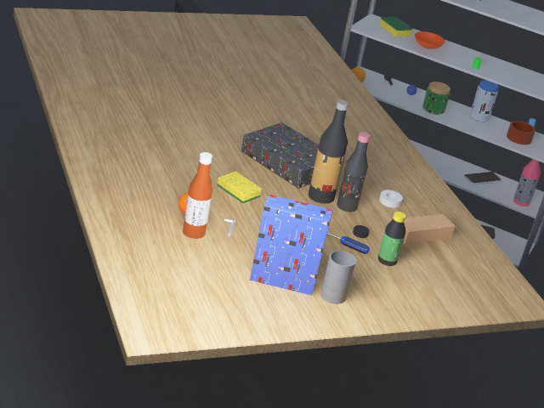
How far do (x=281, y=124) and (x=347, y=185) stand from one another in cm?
39.0

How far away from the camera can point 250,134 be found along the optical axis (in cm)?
316.1

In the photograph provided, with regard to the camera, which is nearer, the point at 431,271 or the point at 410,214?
the point at 431,271

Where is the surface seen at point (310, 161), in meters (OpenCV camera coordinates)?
(0.111, -0.121, 3.084)

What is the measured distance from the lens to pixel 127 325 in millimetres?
2421

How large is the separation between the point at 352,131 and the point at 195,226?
0.87 m

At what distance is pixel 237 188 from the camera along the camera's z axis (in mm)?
2952

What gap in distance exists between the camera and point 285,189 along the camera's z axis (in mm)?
3041

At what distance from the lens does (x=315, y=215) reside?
2.53 metres

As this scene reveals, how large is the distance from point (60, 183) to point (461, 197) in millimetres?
1640

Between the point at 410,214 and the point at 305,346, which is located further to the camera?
the point at 410,214

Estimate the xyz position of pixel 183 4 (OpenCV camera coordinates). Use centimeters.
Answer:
(-35.1, -78.8, 424.1)

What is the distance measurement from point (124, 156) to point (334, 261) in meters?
0.76

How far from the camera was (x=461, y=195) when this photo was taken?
4.47 metres

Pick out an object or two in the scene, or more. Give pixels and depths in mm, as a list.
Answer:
- bottle [199, 200]: 2696 mm
- screwdriver [353, 244]: 2830 mm

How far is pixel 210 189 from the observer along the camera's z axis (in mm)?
2697

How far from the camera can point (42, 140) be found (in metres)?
4.27

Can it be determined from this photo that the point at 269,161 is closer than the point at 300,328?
No
